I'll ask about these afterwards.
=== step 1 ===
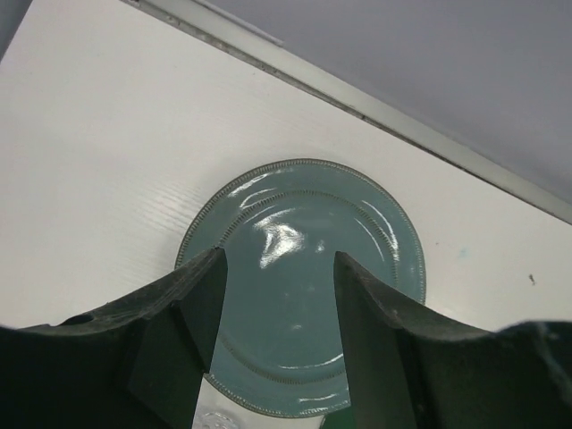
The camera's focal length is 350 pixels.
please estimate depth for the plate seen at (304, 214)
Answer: 12.6 inches
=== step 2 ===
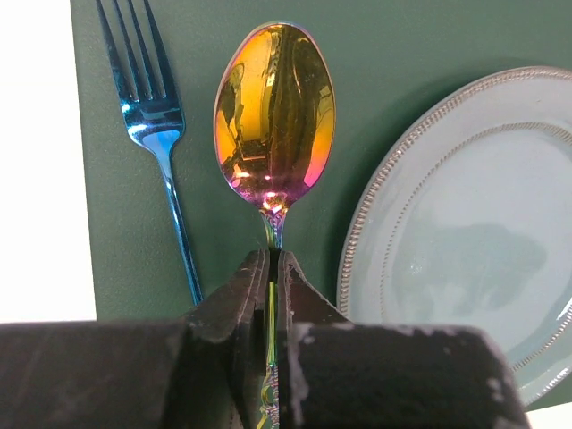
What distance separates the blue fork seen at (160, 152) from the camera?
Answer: 5.9 inches
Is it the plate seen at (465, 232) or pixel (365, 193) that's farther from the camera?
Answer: the plate seen at (465, 232)
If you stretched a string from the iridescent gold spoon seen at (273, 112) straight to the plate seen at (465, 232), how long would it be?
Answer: 5.7 inches
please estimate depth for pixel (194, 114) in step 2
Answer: 6.1 inches
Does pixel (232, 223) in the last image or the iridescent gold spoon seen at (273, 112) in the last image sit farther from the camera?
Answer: pixel (232, 223) in the last image
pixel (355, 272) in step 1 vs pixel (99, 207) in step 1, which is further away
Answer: pixel (99, 207) in step 1
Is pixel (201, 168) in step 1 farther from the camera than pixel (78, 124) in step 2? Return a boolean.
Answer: true
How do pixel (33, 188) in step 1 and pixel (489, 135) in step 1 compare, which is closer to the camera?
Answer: pixel (33, 188) in step 1
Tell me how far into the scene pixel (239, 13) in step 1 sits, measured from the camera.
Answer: 12.3 inches
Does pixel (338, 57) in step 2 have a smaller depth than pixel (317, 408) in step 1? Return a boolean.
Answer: true
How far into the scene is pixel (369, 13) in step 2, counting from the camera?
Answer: 6.5 inches
